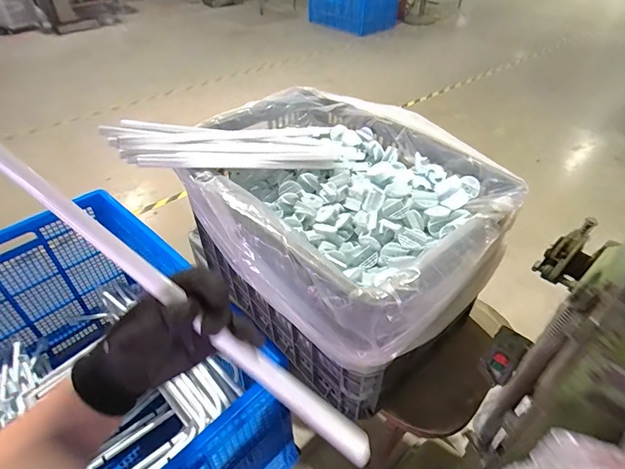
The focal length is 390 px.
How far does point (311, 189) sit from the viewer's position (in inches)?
35.36

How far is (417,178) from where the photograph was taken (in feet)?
2.792

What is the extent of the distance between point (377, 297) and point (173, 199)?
227.7cm

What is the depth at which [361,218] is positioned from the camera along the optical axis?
0.806 metres

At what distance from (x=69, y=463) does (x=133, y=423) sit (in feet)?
3.735

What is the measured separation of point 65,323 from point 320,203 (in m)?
1.267

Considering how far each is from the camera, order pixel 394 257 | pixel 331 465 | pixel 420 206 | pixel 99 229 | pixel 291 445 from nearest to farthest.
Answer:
pixel 99 229 → pixel 394 257 → pixel 420 206 → pixel 291 445 → pixel 331 465

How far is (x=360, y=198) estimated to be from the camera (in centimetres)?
84.3

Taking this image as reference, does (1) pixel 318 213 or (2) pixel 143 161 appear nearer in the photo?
(2) pixel 143 161

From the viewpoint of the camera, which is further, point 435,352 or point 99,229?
point 435,352

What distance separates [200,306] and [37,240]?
1302 millimetres

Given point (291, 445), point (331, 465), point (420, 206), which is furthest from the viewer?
point (331, 465)

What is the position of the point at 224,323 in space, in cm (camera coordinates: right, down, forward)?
(-7.0, 7.1, 31.3)

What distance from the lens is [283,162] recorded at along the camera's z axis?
88.6 centimetres

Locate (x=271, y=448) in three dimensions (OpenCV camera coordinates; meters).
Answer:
(-0.114, 0.591, 1.094)

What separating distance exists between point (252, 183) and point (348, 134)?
279 mm

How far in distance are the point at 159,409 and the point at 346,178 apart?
1068mm

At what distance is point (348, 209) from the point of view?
0.844 m

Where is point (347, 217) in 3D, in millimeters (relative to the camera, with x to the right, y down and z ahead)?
(72, -36, 815)

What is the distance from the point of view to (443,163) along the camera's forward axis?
0.860m

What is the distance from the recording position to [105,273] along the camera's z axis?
5.209 ft

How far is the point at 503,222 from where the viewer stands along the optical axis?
2.194 ft
